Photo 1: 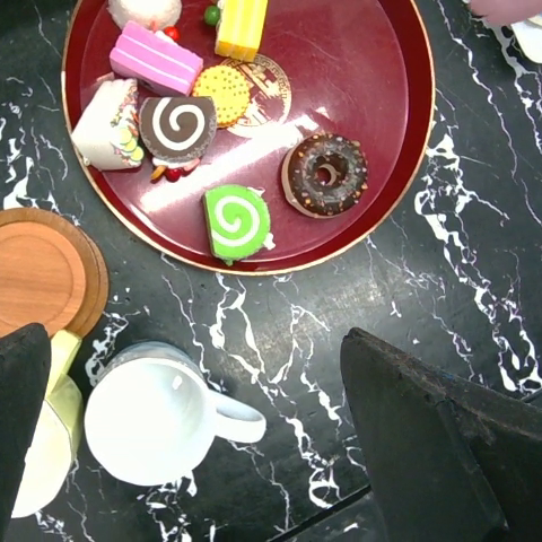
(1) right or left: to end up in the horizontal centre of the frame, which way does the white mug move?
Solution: Right.
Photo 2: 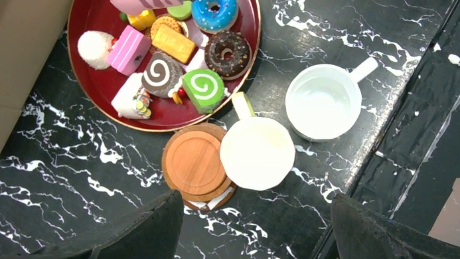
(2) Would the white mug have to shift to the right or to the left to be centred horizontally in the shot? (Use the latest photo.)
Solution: Left.
